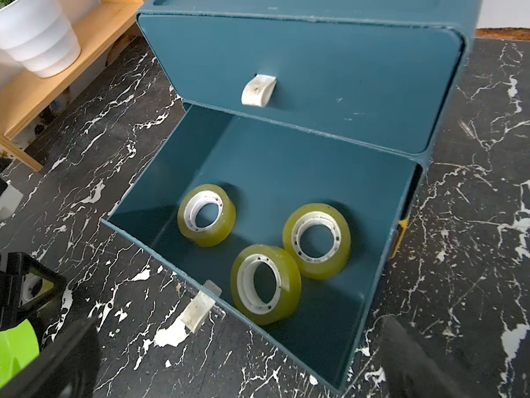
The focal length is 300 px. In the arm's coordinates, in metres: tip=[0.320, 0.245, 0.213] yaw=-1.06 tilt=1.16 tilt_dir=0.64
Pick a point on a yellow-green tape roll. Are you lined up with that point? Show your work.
Yellow-green tape roll: at (267, 311)
Where the gripper would land, going straight down: (307, 387)
Error right in the image ≈ -0.012 m
Error up in the image ≈ 0.032 m
Image right, in the arm's axes = (cos(yaw), sin(yaw)) = (cos(-1.06), sin(-1.06)) = (0.489, -0.872)
Image up, in the arm's axes = (-sin(yaw), cos(yaw)) = (0.872, 0.489)
Move = error right · image right + error up · image up = -0.012 · (0.489, -0.872) + 0.032 · (0.872, 0.489) = (0.022, 0.026) m
New position = tip + move = (0.320, 0.245) + (0.022, 0.026) = (0.342, 0.271) m
Distance to move = √(0.022² + 0.026²) = 0.034 m
Lined up (within 0.02 m)? 0.034 ≥ 0.02, so no
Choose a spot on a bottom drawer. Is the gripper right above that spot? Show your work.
Bottom drawer: at (278, 168)
Where the gripper would land, going straight down: (307, 387)
Error right in the image ≈ 0.002 m
Error up in the image ≈ 0.147 m
Image right, in the arm's axes = (cos(yaw), sin(yaw)) = (cos(-1.06), sin(-1.06)) = (0.489, -0.872)
Image up, in the arm's axes = (-sin(yaw), cos(yaw)) = (0.872, 0.489)
Move = error right · image right + error up · image up = 0.002 · (0.489, -0.872) + 0.147 · (0.872, 0.489) = (0.129, 0.070) m
New position = tip + move = (0.320, 0.245) + (0.129, 0.070) = (0.449, 0.315) m
Distance to move = √(0.129² + 0.070²) = 0.147 m
Lined up (within 0.02 m)? 0.147 ≥ 0.02, so no
